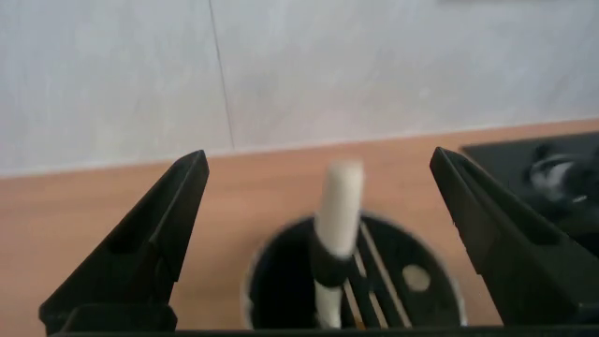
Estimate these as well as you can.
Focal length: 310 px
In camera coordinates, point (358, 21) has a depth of 0.566 meters.
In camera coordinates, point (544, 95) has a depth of 0.772 meters.
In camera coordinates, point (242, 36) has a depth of 0.549 meters.
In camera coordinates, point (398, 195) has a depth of 0.577 meters.
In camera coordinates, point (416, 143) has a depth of 0.724 meters.
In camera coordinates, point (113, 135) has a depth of 0.631 meters.
